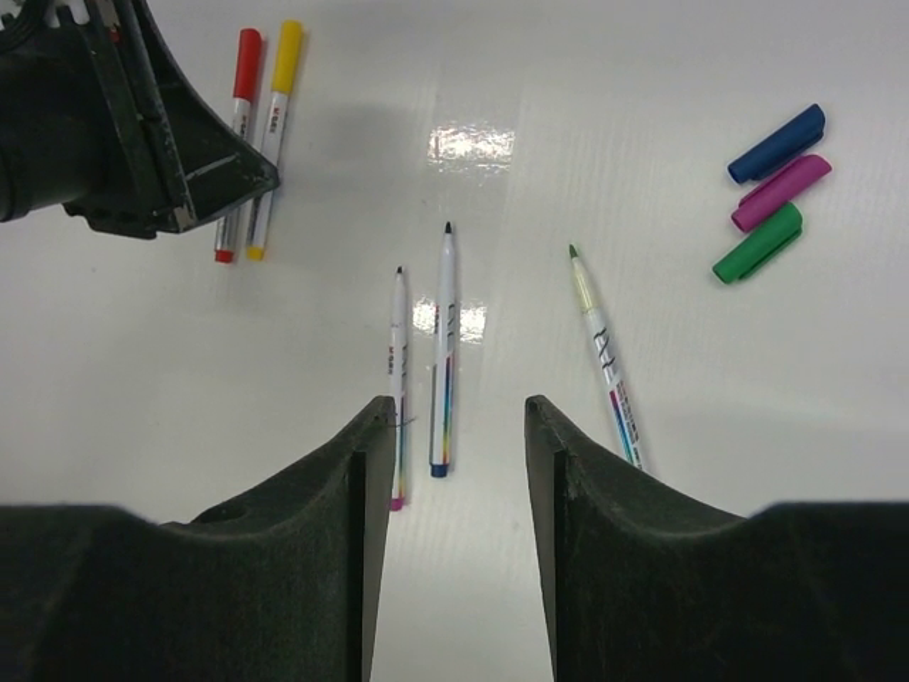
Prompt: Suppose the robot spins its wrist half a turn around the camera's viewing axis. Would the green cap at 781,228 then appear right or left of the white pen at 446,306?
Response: left

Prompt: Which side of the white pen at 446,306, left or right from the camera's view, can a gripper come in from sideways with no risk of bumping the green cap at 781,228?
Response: left

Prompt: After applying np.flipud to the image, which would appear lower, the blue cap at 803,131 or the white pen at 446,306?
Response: the blue cap

